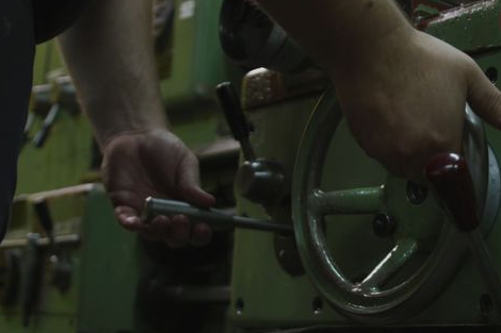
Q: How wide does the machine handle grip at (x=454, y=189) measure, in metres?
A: 0.030 m
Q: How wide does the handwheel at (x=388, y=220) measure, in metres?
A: 0.223 m
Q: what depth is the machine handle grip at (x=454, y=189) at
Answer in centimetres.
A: 121.2 cm
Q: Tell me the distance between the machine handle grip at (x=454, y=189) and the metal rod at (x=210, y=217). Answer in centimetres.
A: 44.3 cm
